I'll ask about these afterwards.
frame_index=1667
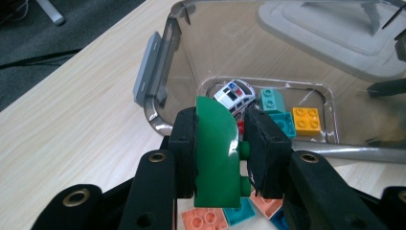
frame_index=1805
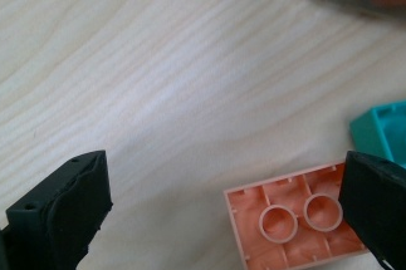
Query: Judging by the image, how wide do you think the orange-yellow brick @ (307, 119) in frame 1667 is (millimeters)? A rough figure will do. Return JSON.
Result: {"value_mm": 30}
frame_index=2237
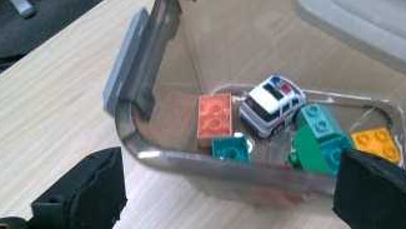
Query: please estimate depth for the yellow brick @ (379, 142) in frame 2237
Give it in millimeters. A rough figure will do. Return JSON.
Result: {"value_mm": 232}
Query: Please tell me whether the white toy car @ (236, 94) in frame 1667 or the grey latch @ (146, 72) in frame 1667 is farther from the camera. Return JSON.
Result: {"value": "white toy car"}
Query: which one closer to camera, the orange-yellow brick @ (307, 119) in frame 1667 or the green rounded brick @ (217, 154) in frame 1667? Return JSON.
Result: {"value": "green rounded brick"}
